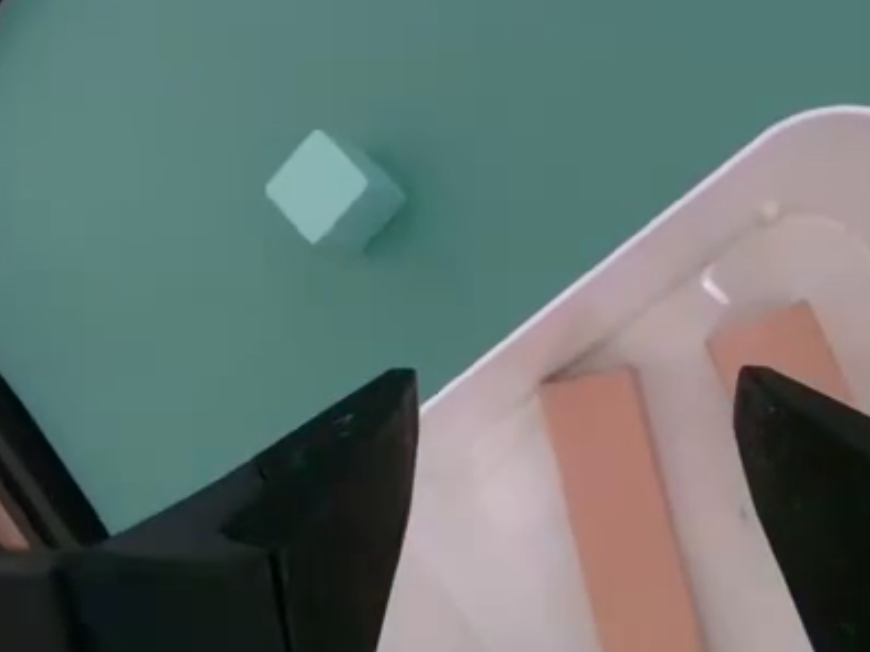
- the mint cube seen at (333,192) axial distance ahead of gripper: 5.4 inches
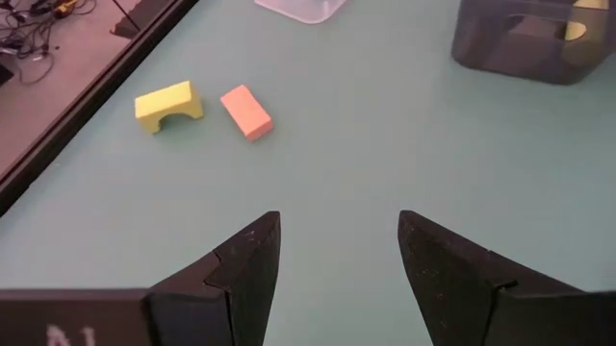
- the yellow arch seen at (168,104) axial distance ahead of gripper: 8.7 inches
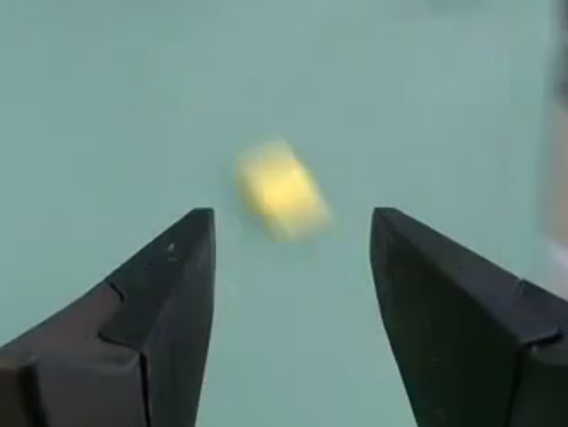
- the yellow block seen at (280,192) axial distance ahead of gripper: 5.9 inches
